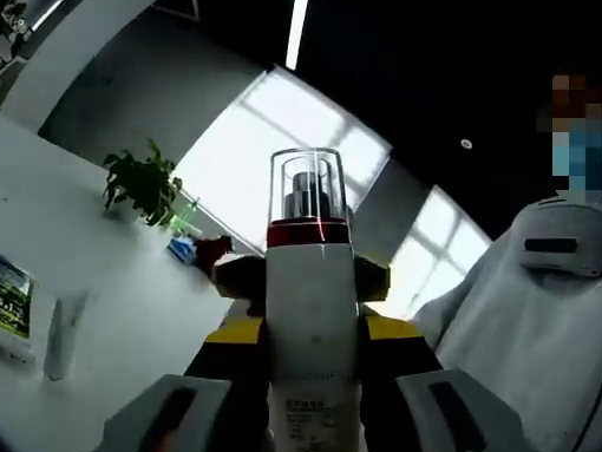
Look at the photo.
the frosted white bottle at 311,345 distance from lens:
9.4 cm.
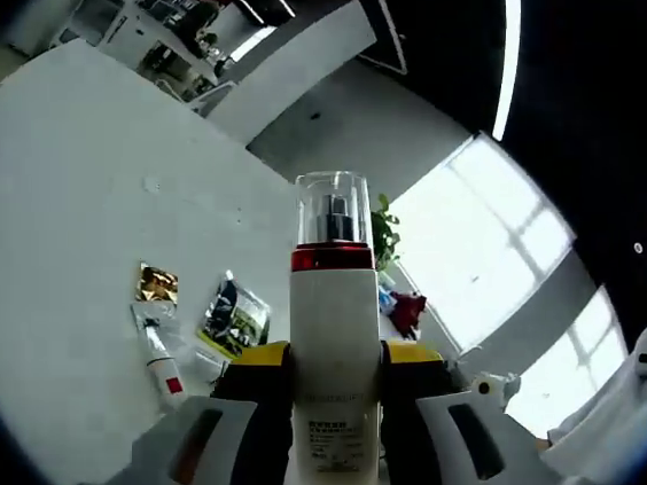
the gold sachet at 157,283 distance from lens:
27.1 cm.
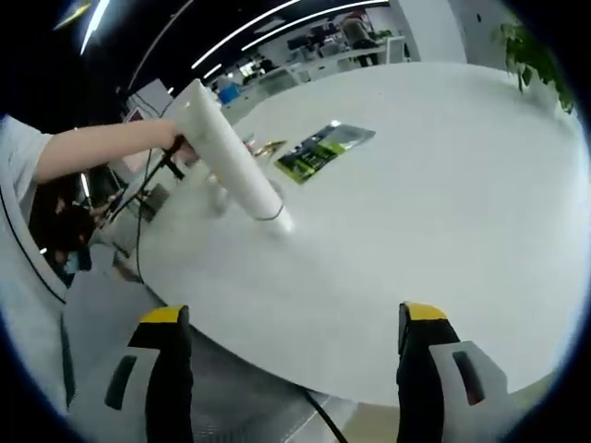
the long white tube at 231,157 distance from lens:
15.7 cm.
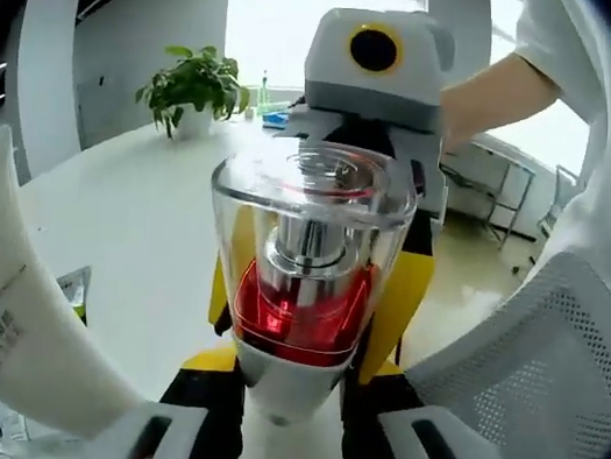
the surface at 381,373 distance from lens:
8.0 cm.
